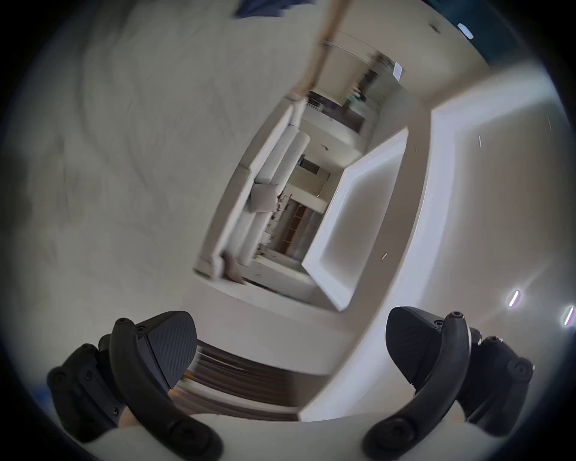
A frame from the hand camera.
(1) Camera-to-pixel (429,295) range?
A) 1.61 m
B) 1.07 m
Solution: A) 1.61 m
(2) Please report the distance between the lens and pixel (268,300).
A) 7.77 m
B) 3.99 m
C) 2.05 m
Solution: C) 2.05 m
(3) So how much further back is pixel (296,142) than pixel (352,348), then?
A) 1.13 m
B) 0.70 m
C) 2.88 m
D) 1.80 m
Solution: B) 0.70 m
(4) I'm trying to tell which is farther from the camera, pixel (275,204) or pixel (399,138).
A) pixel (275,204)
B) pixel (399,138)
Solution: B) pixel (399,138)
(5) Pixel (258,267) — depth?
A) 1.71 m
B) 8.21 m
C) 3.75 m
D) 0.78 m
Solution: C) 3.75 m
